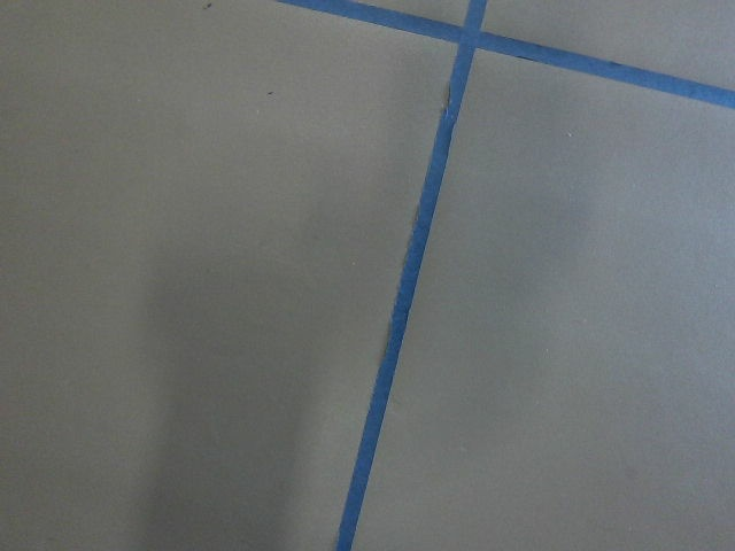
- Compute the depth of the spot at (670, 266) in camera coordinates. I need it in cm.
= 32.2
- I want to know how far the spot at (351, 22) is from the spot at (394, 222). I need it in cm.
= 12.4
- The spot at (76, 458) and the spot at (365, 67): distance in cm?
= 30.2
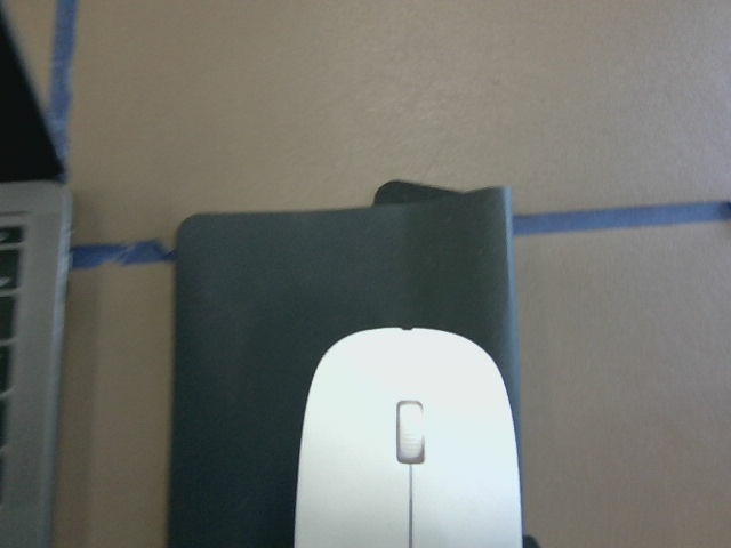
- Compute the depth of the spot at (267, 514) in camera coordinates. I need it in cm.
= 19.8
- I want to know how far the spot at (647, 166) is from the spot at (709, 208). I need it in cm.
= 3.6
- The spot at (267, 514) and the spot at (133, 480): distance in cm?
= 5.2
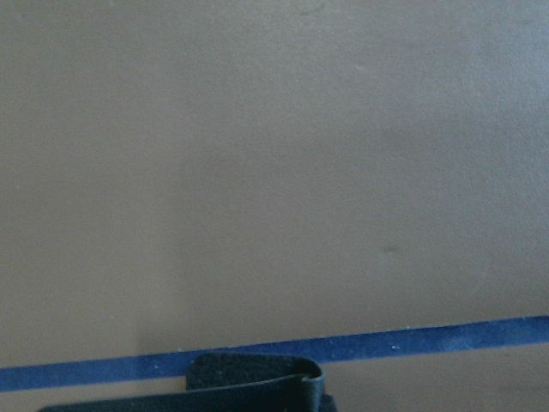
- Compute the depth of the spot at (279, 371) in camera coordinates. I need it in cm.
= 14.9
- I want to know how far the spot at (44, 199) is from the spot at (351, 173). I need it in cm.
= 13.3
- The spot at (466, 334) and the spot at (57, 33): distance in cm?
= 21.2
